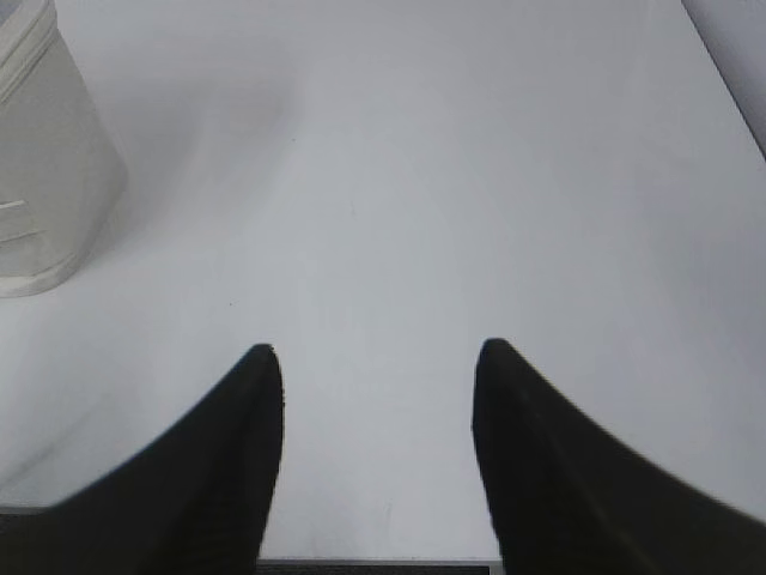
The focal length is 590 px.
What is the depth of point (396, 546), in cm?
28.4
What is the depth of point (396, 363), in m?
0.342
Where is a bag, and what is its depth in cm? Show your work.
Pixel: (48, 156)
Endpoints: (62, 38), (62, 282)
Size in the image = 282 - 38 = 244 px
Real size ~ 14.9 cm
Distance from the camera = focal length * real size / size in the image = 590 * 14.9 / 244 = 36.0 cm
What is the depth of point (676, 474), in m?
0.300
